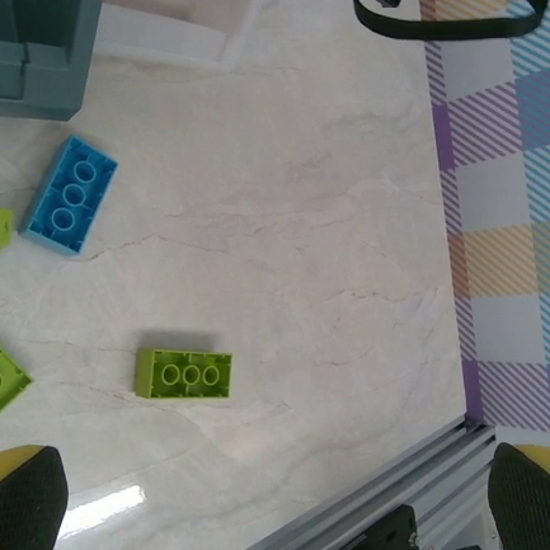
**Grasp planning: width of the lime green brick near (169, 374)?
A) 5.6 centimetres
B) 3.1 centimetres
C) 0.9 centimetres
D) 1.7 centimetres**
B)

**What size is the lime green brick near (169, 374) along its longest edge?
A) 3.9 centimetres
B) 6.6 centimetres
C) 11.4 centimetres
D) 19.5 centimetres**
B)

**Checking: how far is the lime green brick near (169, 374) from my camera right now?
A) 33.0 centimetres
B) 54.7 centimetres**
A)

